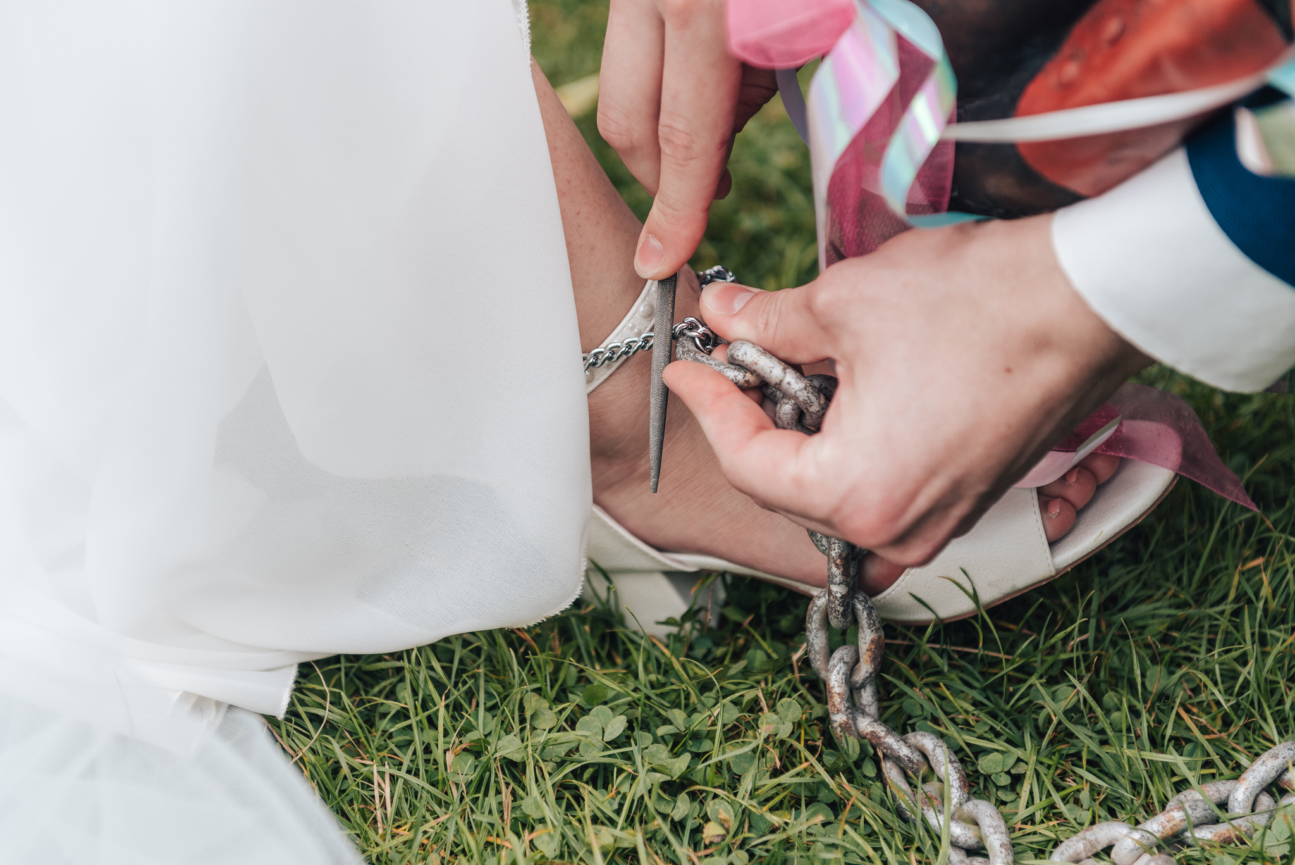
Euclidean distance the white sandal @ column 917, row 589 to point column 112, row 538 (meters)	0.29
spatial distance point column 1187, row 168 to point column 956, row 421 (meters)	0.09
point column 112, row 538 camera distance (meters)	0.37
the white sandal camera distance (meters)	0.45
depth to point column 362, row 684 (meters)	0.47
